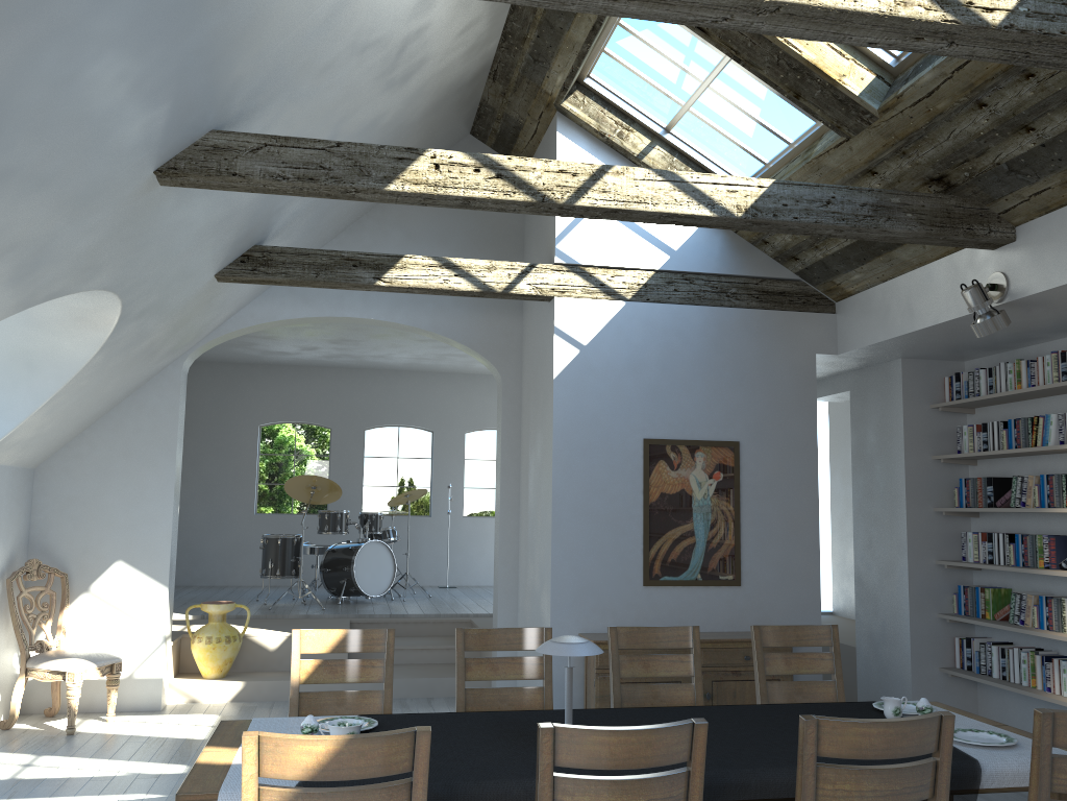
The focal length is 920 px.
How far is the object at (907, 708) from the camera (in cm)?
390.3
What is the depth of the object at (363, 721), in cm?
344.6
